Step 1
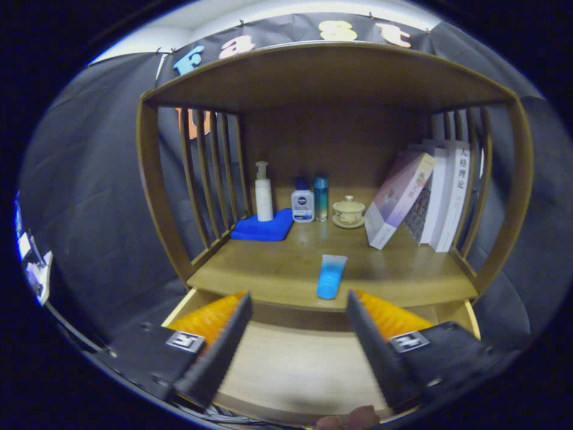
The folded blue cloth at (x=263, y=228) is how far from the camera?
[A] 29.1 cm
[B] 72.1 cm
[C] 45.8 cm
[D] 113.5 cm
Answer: [C] 45.8 cm
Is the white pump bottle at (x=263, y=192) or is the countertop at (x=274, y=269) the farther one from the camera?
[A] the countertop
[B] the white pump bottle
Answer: [B] the white pump bottle
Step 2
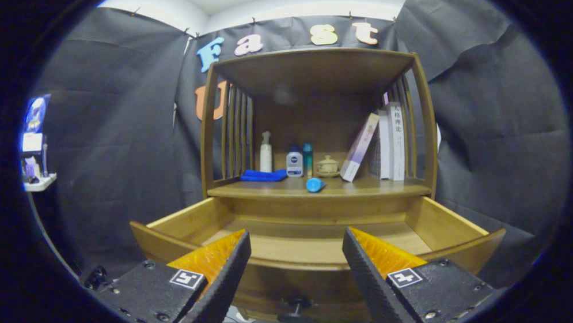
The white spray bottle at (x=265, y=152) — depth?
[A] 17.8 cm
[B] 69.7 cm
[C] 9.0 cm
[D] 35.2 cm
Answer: [B] 69.7 cm
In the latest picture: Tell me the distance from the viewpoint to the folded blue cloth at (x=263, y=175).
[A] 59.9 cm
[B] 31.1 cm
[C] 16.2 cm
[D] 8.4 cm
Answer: [A] 59.9 cm
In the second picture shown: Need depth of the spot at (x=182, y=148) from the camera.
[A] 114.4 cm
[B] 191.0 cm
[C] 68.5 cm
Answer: [A] 114.4 cm
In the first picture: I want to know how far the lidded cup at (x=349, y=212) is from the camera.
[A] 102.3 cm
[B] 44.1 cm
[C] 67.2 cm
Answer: [B] 44.1 cm
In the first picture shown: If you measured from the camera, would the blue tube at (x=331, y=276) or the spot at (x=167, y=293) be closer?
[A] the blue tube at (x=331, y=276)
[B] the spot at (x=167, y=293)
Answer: [A] the blue tube at (x=331, y=276)
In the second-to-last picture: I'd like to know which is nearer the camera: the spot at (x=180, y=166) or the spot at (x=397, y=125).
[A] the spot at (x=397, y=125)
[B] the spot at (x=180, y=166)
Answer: [A] the spot at (x=397, y=125)
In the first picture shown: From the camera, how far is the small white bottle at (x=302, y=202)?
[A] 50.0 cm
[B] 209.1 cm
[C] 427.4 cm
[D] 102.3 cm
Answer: [A] 50.0 cm
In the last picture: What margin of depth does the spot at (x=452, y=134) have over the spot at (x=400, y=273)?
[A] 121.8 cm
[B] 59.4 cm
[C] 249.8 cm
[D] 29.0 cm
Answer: [B] 59.4 cm
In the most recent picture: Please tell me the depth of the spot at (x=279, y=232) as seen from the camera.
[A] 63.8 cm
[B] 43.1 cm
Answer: [B] 43.1 cm
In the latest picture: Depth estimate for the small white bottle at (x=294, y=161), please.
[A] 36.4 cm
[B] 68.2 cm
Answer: [B] 68.2 cm
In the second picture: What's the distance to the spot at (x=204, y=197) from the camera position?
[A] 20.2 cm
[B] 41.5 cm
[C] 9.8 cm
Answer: [B] 41.5 cm
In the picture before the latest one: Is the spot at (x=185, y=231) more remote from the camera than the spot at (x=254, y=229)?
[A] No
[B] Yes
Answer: [B] Yes
